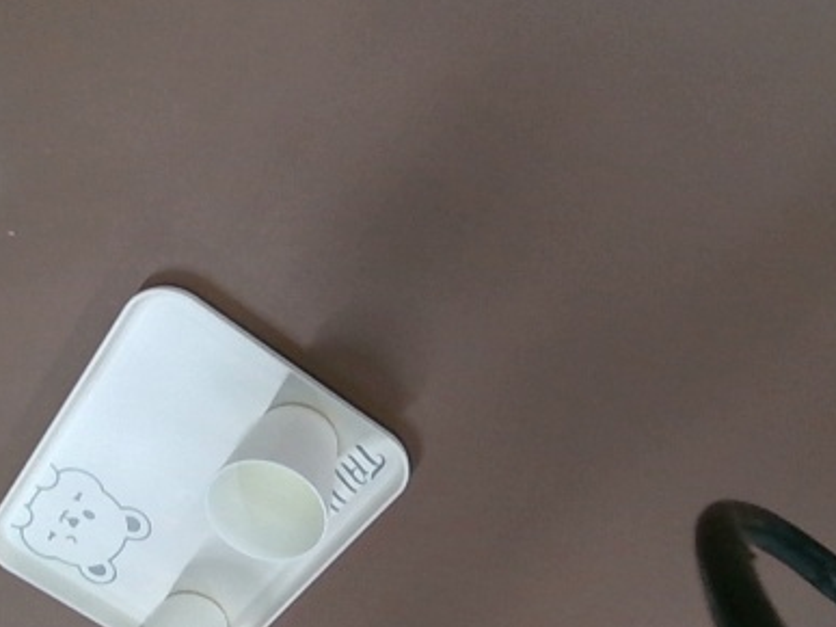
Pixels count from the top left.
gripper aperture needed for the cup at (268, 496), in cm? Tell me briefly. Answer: The width across the cup at (268, 496) works out to 6.8 centimetres.
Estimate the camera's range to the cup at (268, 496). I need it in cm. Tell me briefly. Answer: The camera is separated from the cup at (268, 496) by 50.3 centimetres.
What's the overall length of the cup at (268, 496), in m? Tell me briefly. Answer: In the real world, the longest dimension of the cup at (268, 496) is about 0.101 metres.
